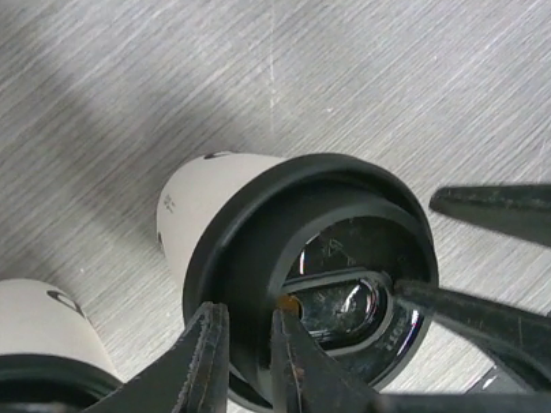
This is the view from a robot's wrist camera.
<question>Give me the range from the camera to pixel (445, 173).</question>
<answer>0.323 meters</answer>
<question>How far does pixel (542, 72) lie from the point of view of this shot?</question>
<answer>0.336 meters</answer>
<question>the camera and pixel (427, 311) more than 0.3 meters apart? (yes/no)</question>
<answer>no</answer>
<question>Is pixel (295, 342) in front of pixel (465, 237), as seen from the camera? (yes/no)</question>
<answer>yes</answer>
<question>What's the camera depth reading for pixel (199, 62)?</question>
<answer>0.249 meters</answer>
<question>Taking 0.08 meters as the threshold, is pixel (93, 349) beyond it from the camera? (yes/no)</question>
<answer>yes</answer>
